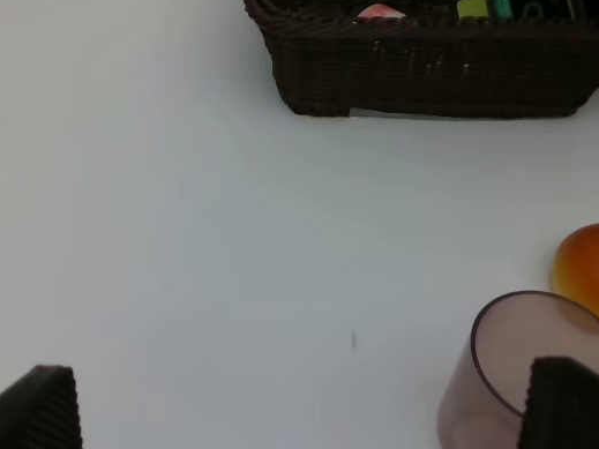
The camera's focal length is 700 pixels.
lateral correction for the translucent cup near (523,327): Right.
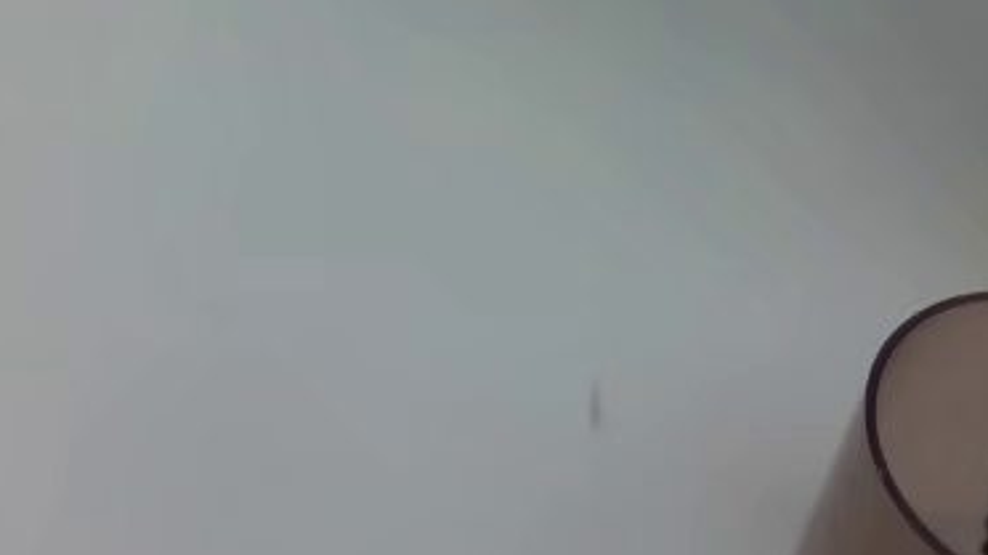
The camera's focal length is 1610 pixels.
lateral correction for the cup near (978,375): Right.
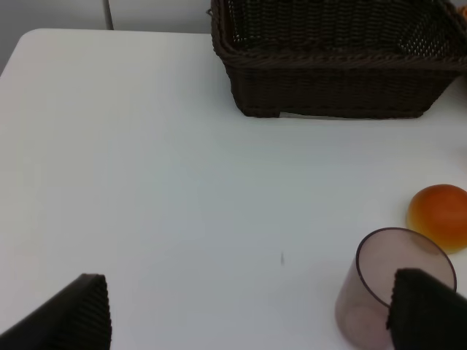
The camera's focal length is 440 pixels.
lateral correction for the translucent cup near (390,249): Right.
